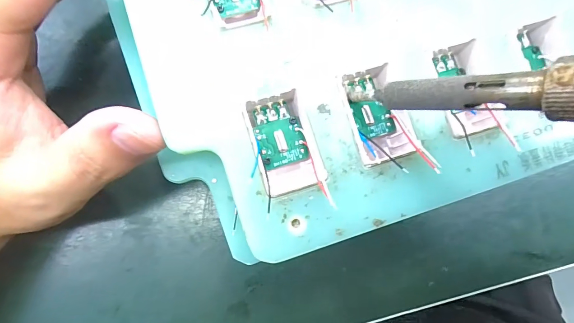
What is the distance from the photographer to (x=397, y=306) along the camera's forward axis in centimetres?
19.9

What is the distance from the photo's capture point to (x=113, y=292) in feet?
0.593

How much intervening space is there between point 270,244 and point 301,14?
0.242 ft

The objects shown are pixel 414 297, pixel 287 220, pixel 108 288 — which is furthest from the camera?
pixel 414 297

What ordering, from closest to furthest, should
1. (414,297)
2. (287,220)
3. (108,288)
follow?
(287,220)
(108,288)
(414,297)

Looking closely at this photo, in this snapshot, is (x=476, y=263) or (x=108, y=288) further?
(x=476, y=263)

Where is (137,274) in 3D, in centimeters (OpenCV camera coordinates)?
(-8.4, 6.4, 18.3)

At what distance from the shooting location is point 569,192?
0.214 m

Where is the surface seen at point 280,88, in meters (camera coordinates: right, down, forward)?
(-0.002, -0.023, 0.104)

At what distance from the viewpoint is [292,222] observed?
0.101 meters

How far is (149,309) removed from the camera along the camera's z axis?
0.184 m

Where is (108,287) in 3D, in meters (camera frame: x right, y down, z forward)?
(-0.100, 0.070, 0.180)

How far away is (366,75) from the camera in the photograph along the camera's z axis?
0.116 meters

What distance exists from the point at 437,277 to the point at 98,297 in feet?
0.657

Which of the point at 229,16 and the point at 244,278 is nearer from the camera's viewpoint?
the point at 229,16

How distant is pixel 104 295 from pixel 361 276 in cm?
14.8

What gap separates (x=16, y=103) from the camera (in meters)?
0.117

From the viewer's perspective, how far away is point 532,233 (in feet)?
0.693

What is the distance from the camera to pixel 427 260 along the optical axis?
206 mm

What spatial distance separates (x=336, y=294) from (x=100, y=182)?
14.6 cm

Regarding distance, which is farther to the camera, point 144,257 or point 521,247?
point 521,247

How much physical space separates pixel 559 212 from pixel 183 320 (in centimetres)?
24.3

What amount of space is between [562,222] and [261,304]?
0.653ft
